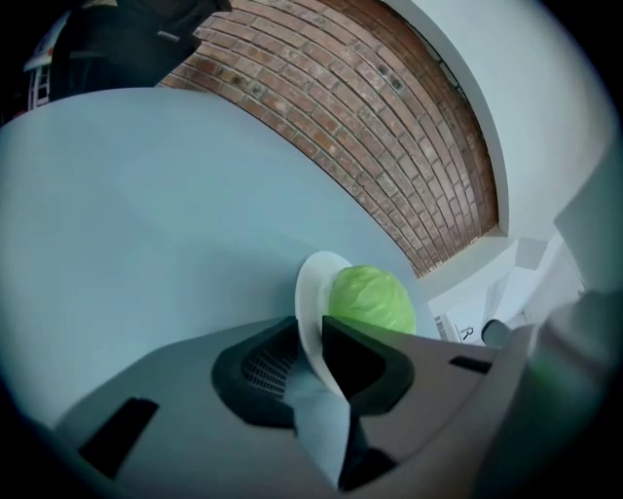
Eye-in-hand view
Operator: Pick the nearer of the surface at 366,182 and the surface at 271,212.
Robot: the surface at 271,212
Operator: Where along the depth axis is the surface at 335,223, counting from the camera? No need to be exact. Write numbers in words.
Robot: twenty-nine centimetres
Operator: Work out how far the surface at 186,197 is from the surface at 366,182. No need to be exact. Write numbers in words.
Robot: sixty centimetres
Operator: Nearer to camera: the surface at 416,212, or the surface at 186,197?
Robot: the surface at 186,197
